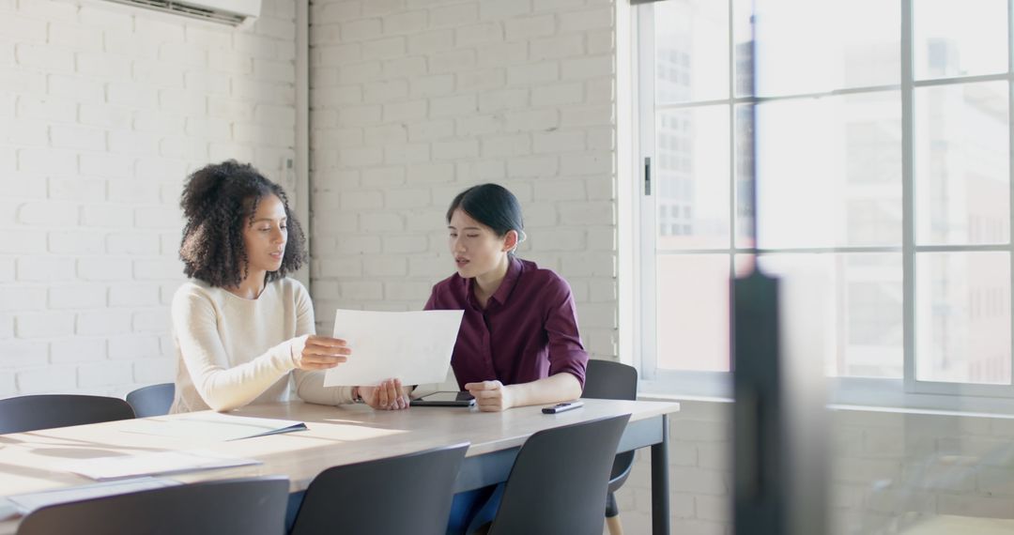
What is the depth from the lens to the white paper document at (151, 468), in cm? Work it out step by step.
Edges: (74, 473), (247, 458)
Physical span across the line of sight ≈ 27.5 cm
Span in the image = sqrt((247 - 74)^2 + (473 - 458)^2) = 174 px
Focal length ≈ 960 px
Distance = focal length * physical span / span in the image = 960 * 27.5 / 174 = 151.7 cm
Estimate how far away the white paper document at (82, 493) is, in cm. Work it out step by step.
Edges: (12, 506), (173, 480)
Physical span across the line of sight ≈ 22.4 cm
Span in the image = sqrt((173 - 12)^2 + (506 - 480)^2) = 163 px
Distance = focal length * physical span / span in the image = 960 * 22.4 / 163 = 131.9 cm
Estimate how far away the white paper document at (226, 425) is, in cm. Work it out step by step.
Edges: (124, 427), (307, 427)
Physical span across the line of sight ≈ 36.9 cm
Span in the image = 307 - 124 = 183 px
Distance = focal length * physical span / span in the image = 960 * 36.9 / 183 = 193.6 cm
